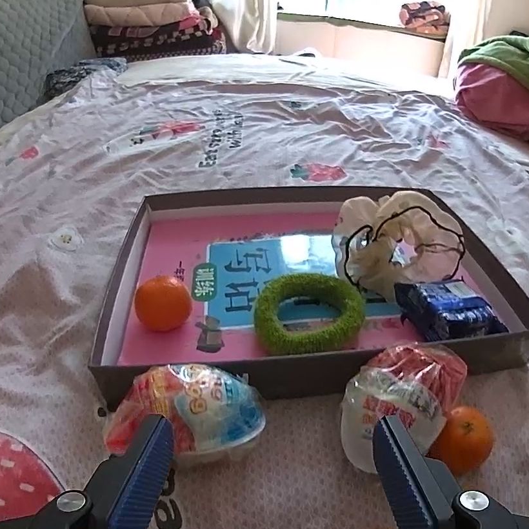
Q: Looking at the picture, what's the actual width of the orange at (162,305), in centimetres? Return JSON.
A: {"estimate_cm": 3.9}
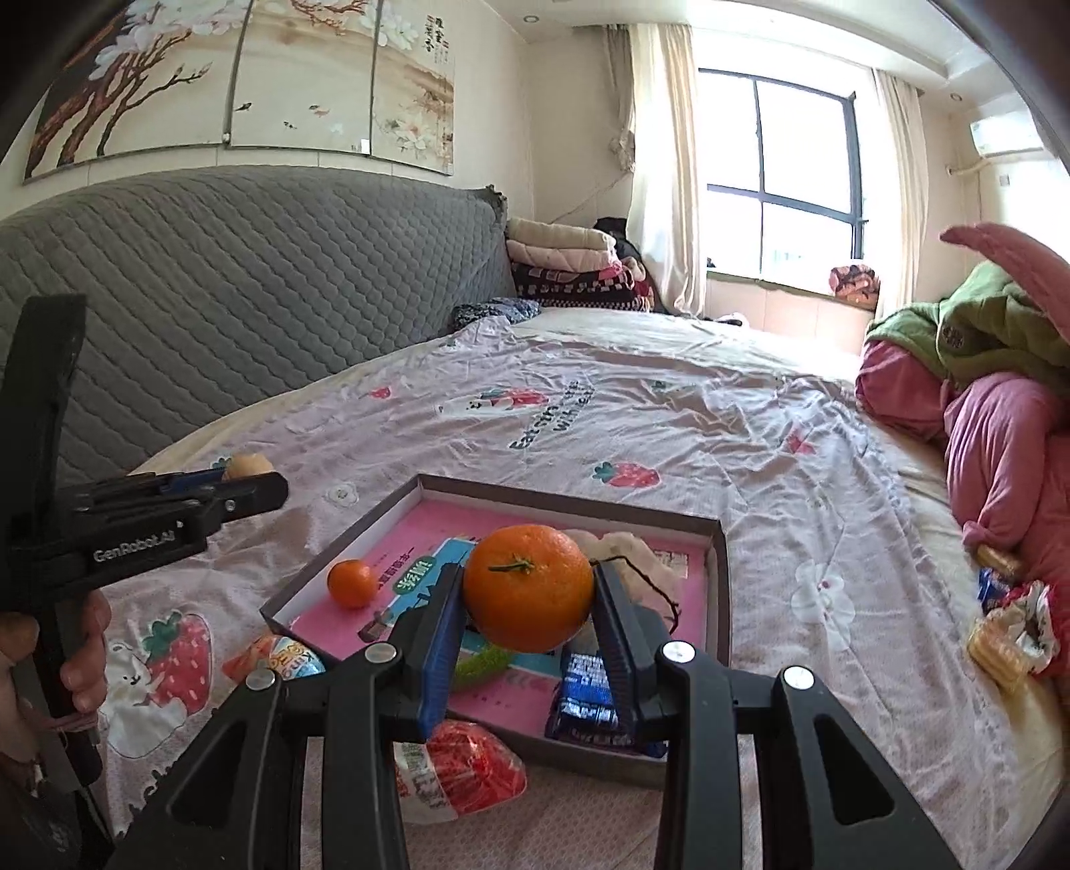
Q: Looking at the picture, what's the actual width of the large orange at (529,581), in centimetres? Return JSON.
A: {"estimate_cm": 3.6}
